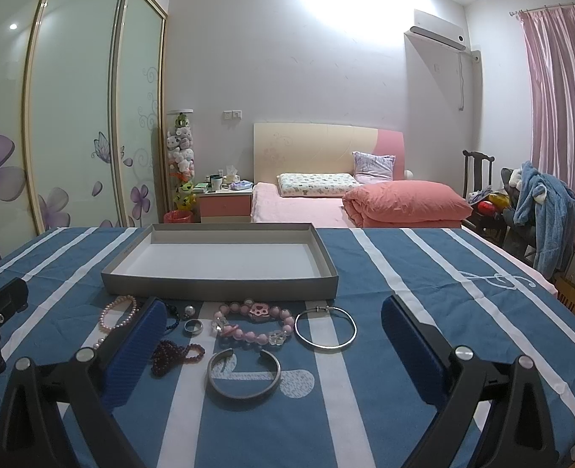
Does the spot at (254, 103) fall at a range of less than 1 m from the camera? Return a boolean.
false
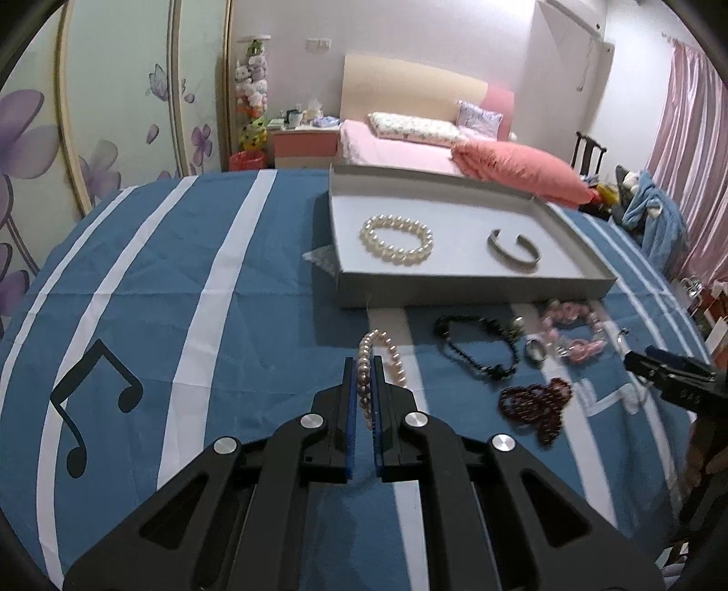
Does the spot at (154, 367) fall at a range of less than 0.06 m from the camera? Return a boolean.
false
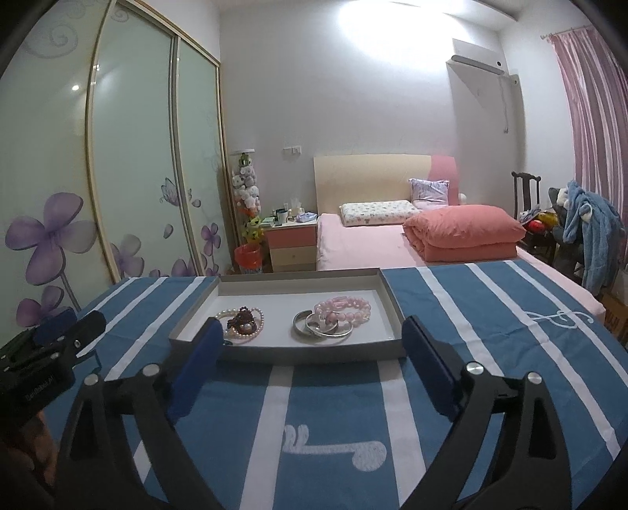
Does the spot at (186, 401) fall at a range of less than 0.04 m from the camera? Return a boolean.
false
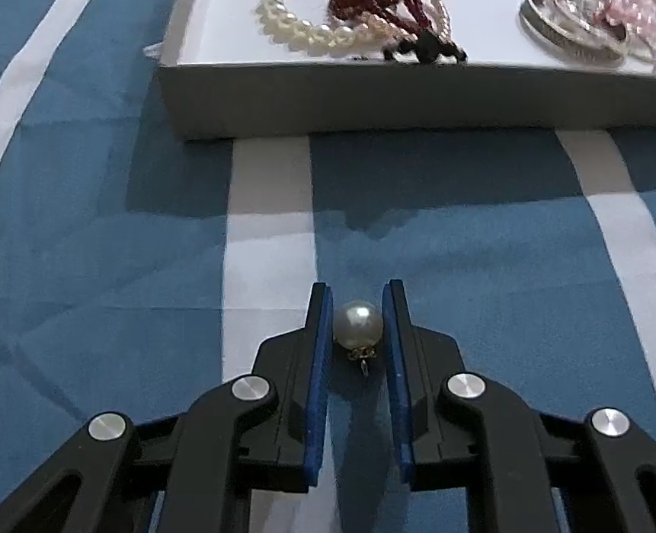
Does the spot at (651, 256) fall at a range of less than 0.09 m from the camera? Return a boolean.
false
